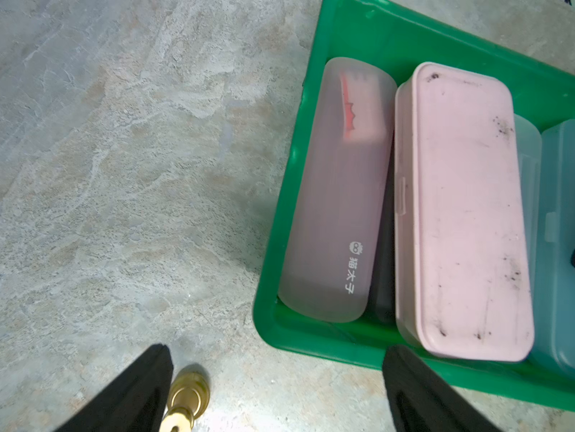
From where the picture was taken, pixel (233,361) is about 18.3 cm away.
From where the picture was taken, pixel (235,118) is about 21.7 cm away.
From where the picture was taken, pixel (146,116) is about 20.3 cm away.
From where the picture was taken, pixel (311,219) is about 19.0 cm away.
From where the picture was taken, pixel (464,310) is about 16.8 cm away.
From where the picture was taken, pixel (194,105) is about 21.2 cm away.
